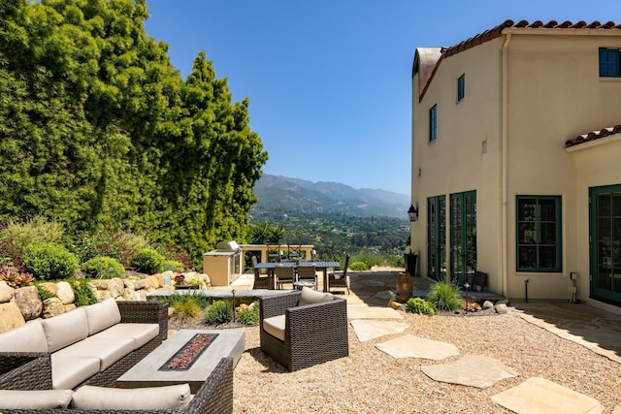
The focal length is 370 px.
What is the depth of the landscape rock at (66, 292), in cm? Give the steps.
Edges: (65, 281), (65, 304)
Physical span ≈ 33.6 cm
Apparent span = 304 - 281 = 23 px
Depth = focal length * physical span / apparent span = 370 * 33.6 / 23 = 540.5 cm
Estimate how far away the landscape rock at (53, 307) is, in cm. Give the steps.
Edges: (42, 307), (65, 308)
Physical span ≈ 31.7 cm
Apparent span = sqrt((65 - 42)^2 + (308 - 307)^2) = 23 px
Depth = focal length * physical span / apparent span = 370 * 31.7 / 23 = 510.0 cm
